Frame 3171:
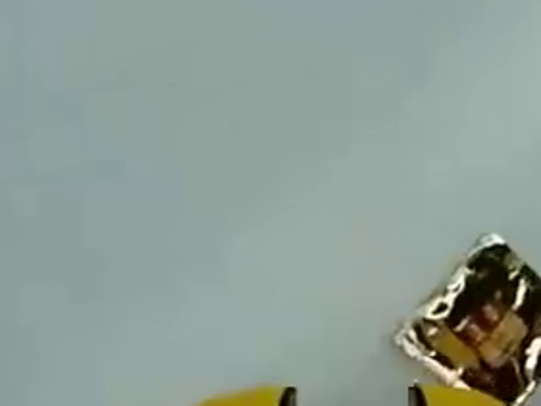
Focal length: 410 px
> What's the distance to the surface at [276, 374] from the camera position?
Roughly 0.163 meters from the viewpoint.
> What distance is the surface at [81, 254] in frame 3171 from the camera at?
The surface at [81, 254] in frame 3171 sits about 0.205 meters away.
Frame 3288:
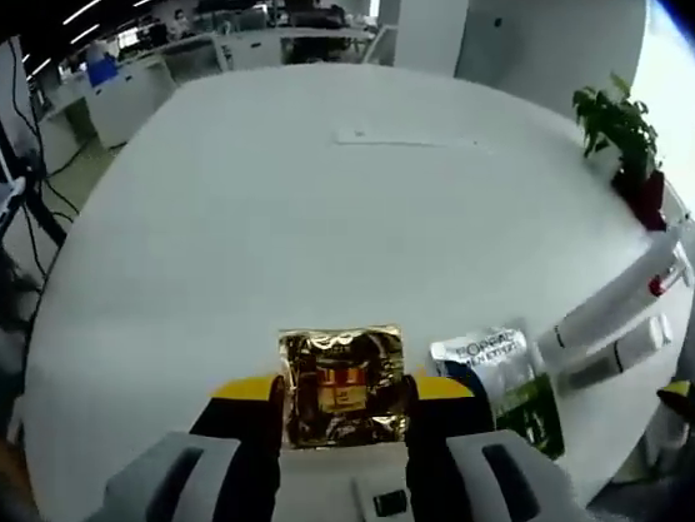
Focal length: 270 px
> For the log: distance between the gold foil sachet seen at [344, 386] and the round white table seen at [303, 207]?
That's roughly 0.217 meters.
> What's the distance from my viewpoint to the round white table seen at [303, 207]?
0.287 meters from the camera.
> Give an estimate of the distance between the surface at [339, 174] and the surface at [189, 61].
The distance is about 1.757 meters.
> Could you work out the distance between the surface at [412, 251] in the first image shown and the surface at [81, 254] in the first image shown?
It comes to 0.169 meters.
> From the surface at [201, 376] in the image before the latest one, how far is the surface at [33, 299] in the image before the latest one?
Straight line: 0.111 meters.
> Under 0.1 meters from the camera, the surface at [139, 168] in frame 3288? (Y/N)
N
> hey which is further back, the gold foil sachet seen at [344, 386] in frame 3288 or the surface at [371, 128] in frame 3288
It would be the surface at [371, 128] in frame 3288.
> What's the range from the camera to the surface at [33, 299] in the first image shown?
Close to 0.200 meters.
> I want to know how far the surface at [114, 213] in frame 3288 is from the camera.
It's about 0.265 meters away.
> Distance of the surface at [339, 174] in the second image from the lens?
I'd estimate 0.326 meters.
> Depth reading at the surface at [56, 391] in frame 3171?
Maybe 0.177 meters.
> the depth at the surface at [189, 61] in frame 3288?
It's about 1.130 meters away.
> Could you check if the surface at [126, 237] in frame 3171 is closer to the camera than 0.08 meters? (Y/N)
N
